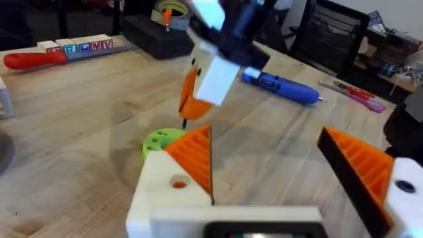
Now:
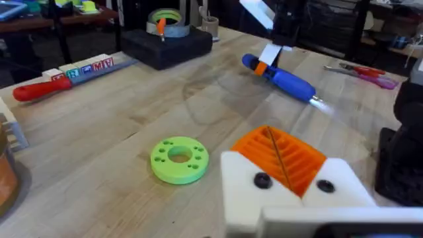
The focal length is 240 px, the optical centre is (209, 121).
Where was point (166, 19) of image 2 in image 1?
[173, 10]
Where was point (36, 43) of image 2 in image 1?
[30, 13]
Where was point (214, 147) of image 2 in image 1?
hidden
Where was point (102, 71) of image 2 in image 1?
[101, 52]
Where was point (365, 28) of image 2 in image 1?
[359, 51]
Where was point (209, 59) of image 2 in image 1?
hidden
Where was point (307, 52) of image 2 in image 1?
[303, 65]
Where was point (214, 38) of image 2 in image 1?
hidden
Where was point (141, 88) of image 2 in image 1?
[139, 75]
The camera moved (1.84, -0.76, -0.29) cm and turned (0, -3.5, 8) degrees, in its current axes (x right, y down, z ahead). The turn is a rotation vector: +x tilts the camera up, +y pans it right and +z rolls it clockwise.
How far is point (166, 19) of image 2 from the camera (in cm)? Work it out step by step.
Same point in image 1: (173, 10)
Lens distortion: small
With the camera's turn undone = (173, 10) rotated by (0, 3.5, -8) degrees = (173, 16)
Parallax in x = 173 − 166 = 7 px, too small to triangulate
Depth by eye ≈ 72.3 cm
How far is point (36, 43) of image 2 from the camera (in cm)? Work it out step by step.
Same point in image 1: (30, 13)
Lens distortion: small
With the camera's turn undone = (30, 13) rotated by (0, 3.5, -8) degrees = (39, 42)
Parallax in x = 39 − 36 = 3 px, too small to triangulate
Depth by eye ≈ 272.3 cm
